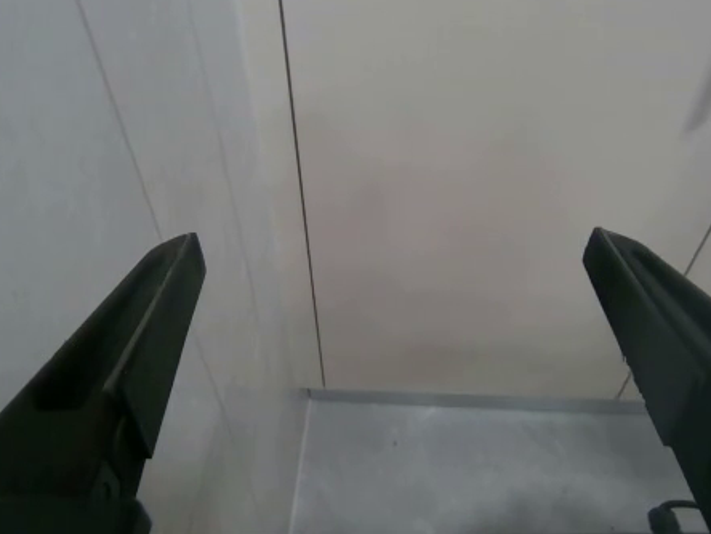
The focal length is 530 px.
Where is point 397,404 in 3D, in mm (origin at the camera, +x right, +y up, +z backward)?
(61, -197, -747)

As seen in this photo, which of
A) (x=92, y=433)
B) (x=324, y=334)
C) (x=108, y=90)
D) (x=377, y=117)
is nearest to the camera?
(x=92, y=433)

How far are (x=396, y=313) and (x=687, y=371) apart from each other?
1.682ft

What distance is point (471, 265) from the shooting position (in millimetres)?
541

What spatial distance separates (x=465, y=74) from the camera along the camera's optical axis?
1.335 ft

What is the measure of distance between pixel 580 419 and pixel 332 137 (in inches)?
21.87

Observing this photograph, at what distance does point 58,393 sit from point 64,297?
128mm

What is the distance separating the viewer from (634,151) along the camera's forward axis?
0.433 metres

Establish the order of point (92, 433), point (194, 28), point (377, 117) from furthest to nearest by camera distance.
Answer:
point (377, 117) → point (194, 28) → point (92, 433)

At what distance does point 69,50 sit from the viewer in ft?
0.628

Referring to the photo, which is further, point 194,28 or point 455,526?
point 455,526

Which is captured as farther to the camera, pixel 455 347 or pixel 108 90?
pixel 455 347

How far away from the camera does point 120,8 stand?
0.229m

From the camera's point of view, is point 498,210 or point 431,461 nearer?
point 498,210

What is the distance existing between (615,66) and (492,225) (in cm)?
17.1

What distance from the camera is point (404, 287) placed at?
57.3 centimetres

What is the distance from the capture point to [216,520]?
37.5cm

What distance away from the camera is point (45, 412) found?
0.247 feet

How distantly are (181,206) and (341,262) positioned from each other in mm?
268

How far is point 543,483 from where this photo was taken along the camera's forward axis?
0.688 m

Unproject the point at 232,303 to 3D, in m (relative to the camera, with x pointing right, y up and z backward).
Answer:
(-0.095, -0.029, -0.407)

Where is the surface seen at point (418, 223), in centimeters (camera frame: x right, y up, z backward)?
(6.2, 4.3, -51.2)
